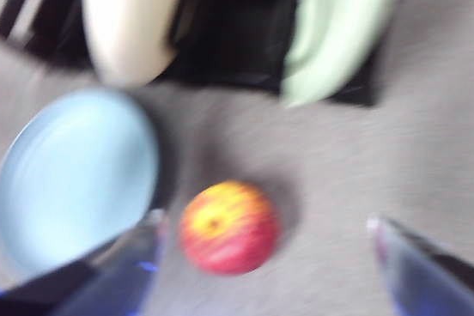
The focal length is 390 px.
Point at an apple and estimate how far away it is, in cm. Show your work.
Position in the image: (229, 228)
Edge pixels: (184, 252), (272, 207)
Apparent size = √((272 − 184)² + (252 − 207)²) = 99 px
Real size ≈ 7.4 cm
Depth = focal length × real size ÷ apparent size = 390 × 7.4 ÷ 99 = 29.2 cm
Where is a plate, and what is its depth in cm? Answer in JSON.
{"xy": [75, 177], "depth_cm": 41.3}
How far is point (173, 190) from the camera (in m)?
0.38
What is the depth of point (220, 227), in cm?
27.9
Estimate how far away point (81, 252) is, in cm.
37.9
